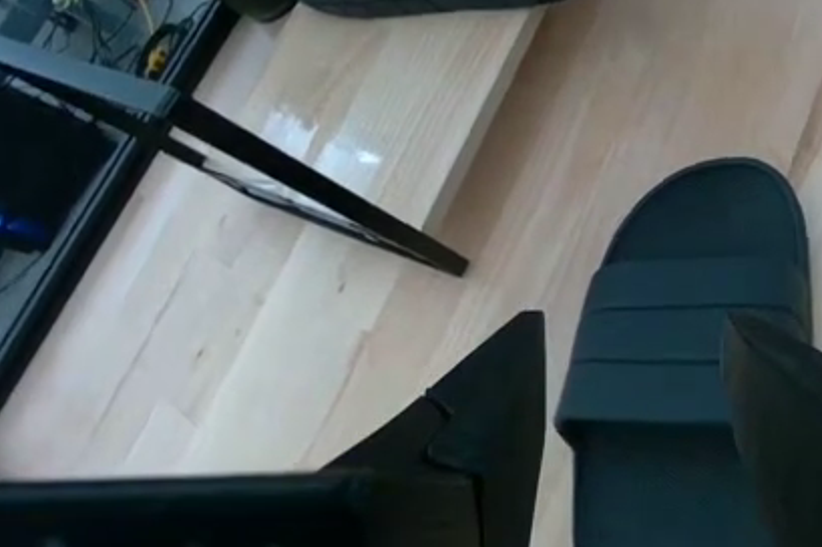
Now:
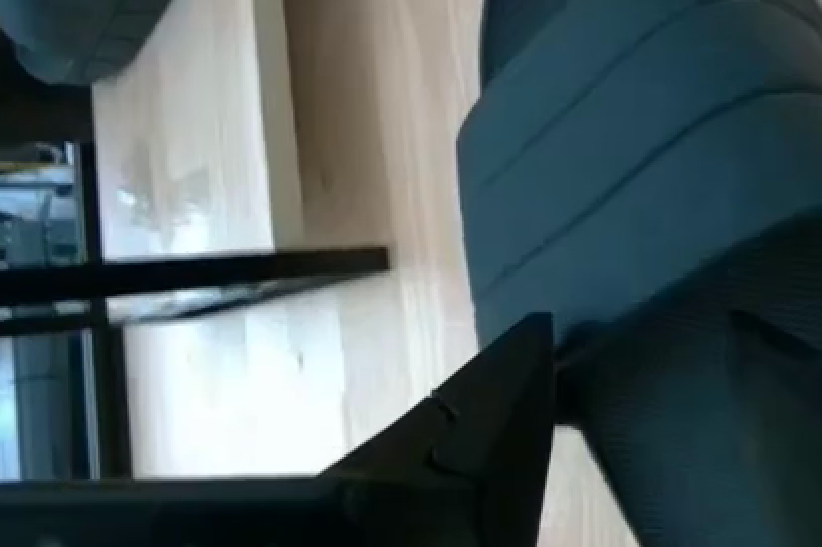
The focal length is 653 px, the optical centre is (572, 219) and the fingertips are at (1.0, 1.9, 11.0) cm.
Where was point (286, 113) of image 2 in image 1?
[473, 148]
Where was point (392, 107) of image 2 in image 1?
[528, 183]
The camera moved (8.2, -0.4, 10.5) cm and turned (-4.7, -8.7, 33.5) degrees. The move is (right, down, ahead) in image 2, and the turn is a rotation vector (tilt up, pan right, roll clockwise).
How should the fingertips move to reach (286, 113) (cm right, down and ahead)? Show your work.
Same point in image 1: (473, 148)
Lens distortion: small
Corrected for the turn = (473, 148) rotated by (4.7, 8.7, -33.5) degrees = (529, 136)
Parallax in x = 529 - 286 = 243 px
Pixels from centre = 529 - 572 = -43 px
Depth = (focal length · move right - pixels from centre · move ahead) / parallax = (653 · 8.2 - (-43) · 10.5) / 243 = (5354.6 - (-451.5)) / 243 = 5806.1 / 243 = 23.9 cm
Right of the camera = (x - centre x) · depth / focal length = (286 - 572) · 23.9 / 653 = -10.5 cm
Down from the camera = (y - centre y) · depth / focal length = (113 - 219) · 23.9 / 653 = -3.9 cm
Offset = (right, down, depth) - fingertips = (-10.5, -3.9, 23.9) - (1.0, 1.9, 11.0) = (-11.5, -5.8, 12.9) cm
Between the fingers? no
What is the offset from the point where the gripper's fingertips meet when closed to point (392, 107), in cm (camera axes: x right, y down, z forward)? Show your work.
Same point in image 1: (528, 183)
Lens distortion: small
Corrected for the turn = (528, 183) rotated by (4.7, 8.7, -33.5) degrees = (594, 134)
Parallax in x = 594 - 392 = 202 px
Pixels from centre = 594 - 572 = 22 px
Depth = (focal length · move right - pixels from centre · move ahead) / parallax = (653 · 8.2 - 22 · 10.5) / 202 = (5354.6 - 231) / 202 = 5123.6 / 202 = 25.4 cm
Right of the camera = (x - centre x) · depth / focal length = (392 - 572) · 25.4 / 653 = -7.0 cm
Down from the camera = (y - centre y) · depth / focal length = (107 - 219) · 25.4 / 653 = -4.4 cm
Offset = (right, down, depth) - fingertips = (-7.0, -4.4, 25.4) - (1.0, 1.9, 11.0) = (-8.0, -6.3, 14.4) cm
Between the fingers? no
